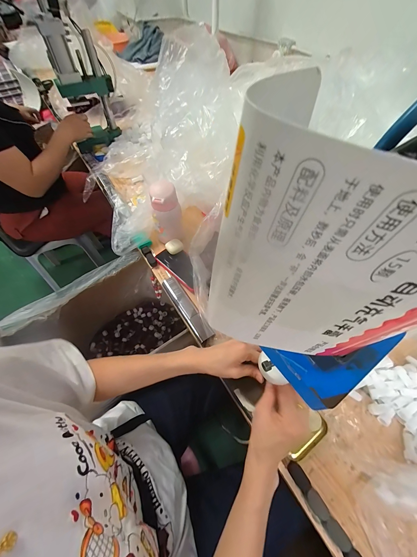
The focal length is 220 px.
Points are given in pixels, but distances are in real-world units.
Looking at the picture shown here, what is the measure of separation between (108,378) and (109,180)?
69.4 cm

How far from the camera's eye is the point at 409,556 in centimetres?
32.6

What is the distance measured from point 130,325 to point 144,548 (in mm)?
792

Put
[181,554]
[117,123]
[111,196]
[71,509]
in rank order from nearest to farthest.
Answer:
[71,509] < [181,554] < [111,196] < [117,123]

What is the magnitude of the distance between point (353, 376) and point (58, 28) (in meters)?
1.175

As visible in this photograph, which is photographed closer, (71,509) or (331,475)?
(71,509)

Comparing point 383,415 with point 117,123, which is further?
point 117,123

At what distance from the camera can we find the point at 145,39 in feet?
5.013

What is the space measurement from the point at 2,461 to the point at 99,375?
0.677ft

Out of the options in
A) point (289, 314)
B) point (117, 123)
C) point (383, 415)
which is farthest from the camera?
point (117, 123)

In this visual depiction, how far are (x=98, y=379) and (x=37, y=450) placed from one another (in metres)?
0.180

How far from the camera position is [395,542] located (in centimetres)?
33.3

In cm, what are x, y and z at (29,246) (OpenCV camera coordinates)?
(-79.0, -13.9, 98.6)

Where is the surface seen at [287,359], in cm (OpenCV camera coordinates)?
(6.6, 6.8, 18.6)

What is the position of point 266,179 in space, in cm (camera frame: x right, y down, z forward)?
(1.7, -2.9, 6.5)

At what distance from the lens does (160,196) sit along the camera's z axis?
538mm

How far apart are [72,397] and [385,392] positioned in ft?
1.789

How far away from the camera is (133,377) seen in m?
0.397

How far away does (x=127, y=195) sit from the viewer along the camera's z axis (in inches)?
30.28

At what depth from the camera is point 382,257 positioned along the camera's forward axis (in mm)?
68

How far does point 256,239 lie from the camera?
0.267 feet

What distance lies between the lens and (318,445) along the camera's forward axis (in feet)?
1.292

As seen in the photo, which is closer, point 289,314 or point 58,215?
point 289,314
